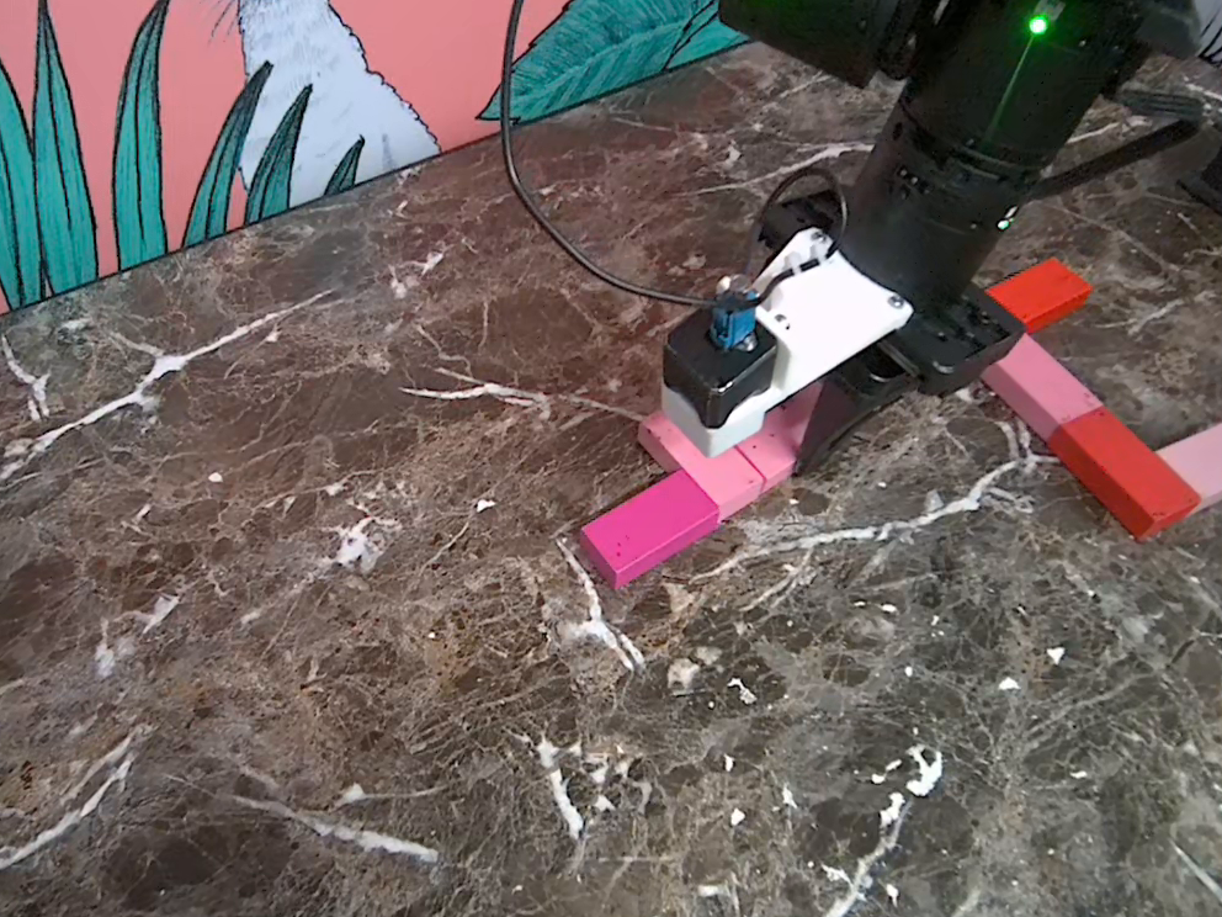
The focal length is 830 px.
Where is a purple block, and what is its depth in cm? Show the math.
Pixel: (662, 520)
Edges: (593, 563), (706, 494)
Apparent size = sqrt((706 - 593)^2 + (563 - 494)^2) = 132 px
True size ≈ 6.3 cm
Distance = focal length * true size / apparent size = 830 * 6.3 / 132 = 39.6 cm
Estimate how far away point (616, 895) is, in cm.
30.8
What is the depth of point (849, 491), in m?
0.407
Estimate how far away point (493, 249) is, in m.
0.507
